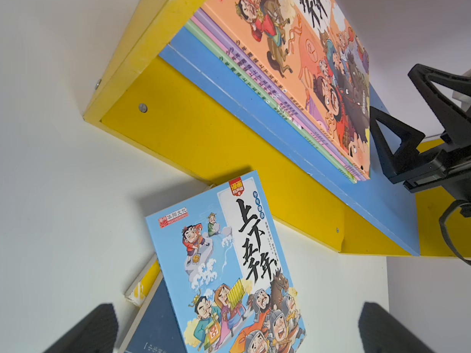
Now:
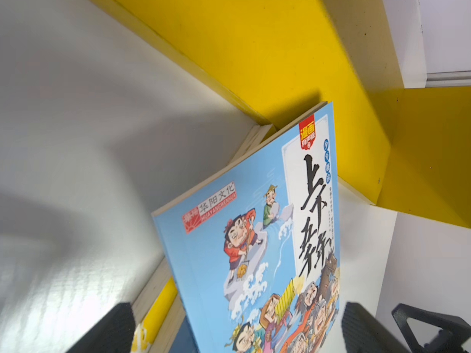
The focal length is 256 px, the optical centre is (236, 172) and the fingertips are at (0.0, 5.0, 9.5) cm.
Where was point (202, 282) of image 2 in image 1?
[170, 258]
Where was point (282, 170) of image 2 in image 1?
[219, 205]
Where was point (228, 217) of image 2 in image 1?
[184, 224]
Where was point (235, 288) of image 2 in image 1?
[192, 268]
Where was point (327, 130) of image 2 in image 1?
[254, 186]
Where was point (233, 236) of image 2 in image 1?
[188, 236]
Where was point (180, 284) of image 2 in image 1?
[158, 255]
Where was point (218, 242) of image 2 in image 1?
[179, 237]
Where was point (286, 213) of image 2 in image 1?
[226, 231]
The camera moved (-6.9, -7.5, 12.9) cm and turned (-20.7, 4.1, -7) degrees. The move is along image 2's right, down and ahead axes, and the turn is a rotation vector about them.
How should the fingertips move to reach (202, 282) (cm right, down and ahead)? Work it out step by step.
Same point in image 1: (170, 258)
Lens distortion: small
Without the rotation = (170, 258) rotated by (20.7, -4.1, 7) degrees = (149, 154)
Shift in y = 154 − 282 = -128 px
Pixels from centre = 154 − 172 = -18 px
Depth = (focal length × move down − pixels from centre × move ahead) / shift = (256 × (-7.5) − (-18) × 12.9) / (-128) = (-1920 − (-232.2)) / (-128) = -1687.8 / (-128) = 13.2 cm
Right of the camera ≈ -1.8 cm
Down from the camera ≈ 5.3 cm
From the fingertips = (right, down, depth) − fingertips = (-1.8, 5.3, 13.2) − (0.0, 5.0, 9.5) = (-1.8, 0.3, 3.7) cm
Would closing now pinch that exact spot? no
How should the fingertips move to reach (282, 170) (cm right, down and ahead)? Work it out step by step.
Same point in image 1: (219, 205)
Lens distortion: small
Without the rotation = (219, 205) rotated by (20.7, -4.1, 7) degrees = (202, 108)
Shift in x = 202 − 282 = -80 px
Pixels from centre = 202 − 236 = -34 px
Depth = (focal length × move right − pixels from centre × move ahead) / shift = (256 × (-6.9) − (-34) × 12.9) / (-80) = (-1766.4 − (-438.6)) / (-80) = -1327.8 / (-80) = 16.6 cm
Right of the camera = (x − centre x) × depth / focal length = (282 − 236) × 16.6 / 256 = 3.0 cm
Down from the camera = (y − centre y) × depth / focal length = (170 − 172) × 16.6 / 256 = -0.1 cm
From the fingertips = (right, down, depth) − fingertips = (3.0, -0.1, 16.6) − (0.0, 5.0, 9.5) = (3.0, -5.1, 7.1) cm
Would closing now pinch that exact spot? no
